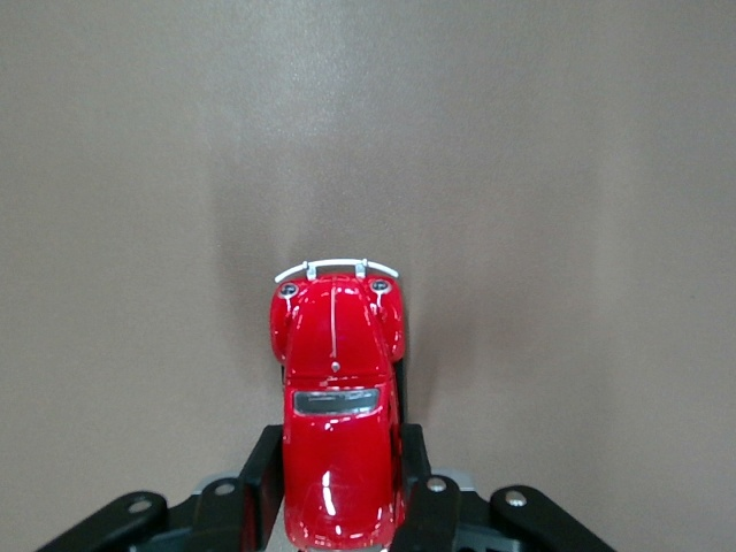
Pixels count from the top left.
Depth of the surface at <485, 263> from the viewer? Round it. Roughly 16 centimeters.
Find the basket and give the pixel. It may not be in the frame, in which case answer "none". none
Distance from camera to the surface at <145, 54>: does it exceed 7 centimeters? Yes
